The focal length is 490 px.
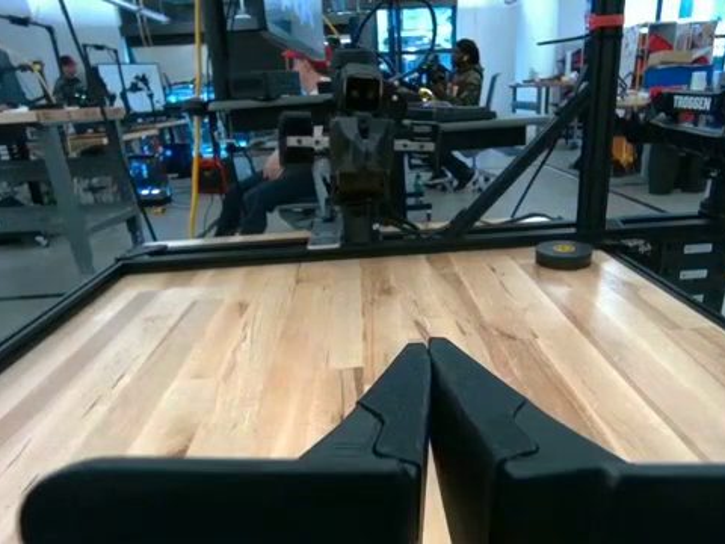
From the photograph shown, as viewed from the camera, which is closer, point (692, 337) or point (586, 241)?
point (692, 337)

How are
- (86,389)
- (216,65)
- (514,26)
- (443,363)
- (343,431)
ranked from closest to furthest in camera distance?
(343,431) → (443,363) → (86,389) → (216,65) → (514,26)

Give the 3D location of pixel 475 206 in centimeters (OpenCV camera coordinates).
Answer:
(18.3, -10.6, 78.5)

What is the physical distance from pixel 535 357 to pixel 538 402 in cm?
7.4

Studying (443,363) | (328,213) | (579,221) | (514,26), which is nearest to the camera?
(443,363)

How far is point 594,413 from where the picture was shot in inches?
15.58

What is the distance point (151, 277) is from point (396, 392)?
0.75m

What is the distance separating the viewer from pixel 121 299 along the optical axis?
0.68 meters

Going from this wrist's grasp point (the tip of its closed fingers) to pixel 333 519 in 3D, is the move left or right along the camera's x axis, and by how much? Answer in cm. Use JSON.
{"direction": "left", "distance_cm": 1.8}

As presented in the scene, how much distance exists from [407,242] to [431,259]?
0.05 meters

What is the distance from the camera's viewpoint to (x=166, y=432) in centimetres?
41.0

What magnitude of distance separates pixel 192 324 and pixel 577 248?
0.55 m

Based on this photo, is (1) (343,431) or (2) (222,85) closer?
(1) (343,431)

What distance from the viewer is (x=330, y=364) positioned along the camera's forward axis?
0.49 m

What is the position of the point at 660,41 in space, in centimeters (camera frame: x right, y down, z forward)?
(233.7, -180.5, 369.7)

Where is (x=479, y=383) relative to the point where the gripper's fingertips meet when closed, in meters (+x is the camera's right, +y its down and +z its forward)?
(0.004, -0.002, -0.028)

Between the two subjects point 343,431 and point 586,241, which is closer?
point 343,431

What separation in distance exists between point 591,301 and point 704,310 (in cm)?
12.4

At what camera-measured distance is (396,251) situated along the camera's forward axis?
779mm

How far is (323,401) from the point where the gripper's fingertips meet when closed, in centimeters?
34.4

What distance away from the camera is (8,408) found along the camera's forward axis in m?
0.45

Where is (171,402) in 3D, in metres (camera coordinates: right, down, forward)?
(-0.171, 0.117, 0.446)

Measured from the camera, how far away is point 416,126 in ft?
1.93

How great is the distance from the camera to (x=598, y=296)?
597 mm

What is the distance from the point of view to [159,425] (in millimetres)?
419

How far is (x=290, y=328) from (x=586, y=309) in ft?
1.15

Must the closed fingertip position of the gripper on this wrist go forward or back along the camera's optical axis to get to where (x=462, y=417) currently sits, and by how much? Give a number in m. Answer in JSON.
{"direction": "back", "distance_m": 0.031}
